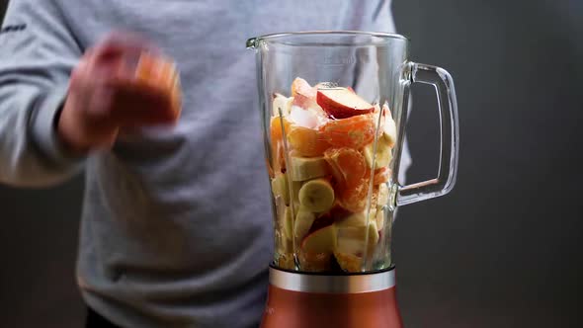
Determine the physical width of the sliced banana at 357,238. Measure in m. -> 0.027 metres
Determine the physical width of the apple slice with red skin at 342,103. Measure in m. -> 0.027 metres
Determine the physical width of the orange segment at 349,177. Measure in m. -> 0.030 metres
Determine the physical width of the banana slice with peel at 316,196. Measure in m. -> 0.031 metres
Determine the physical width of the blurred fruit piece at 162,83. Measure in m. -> 0.034 metres
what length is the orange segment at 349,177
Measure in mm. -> 57 millimetres
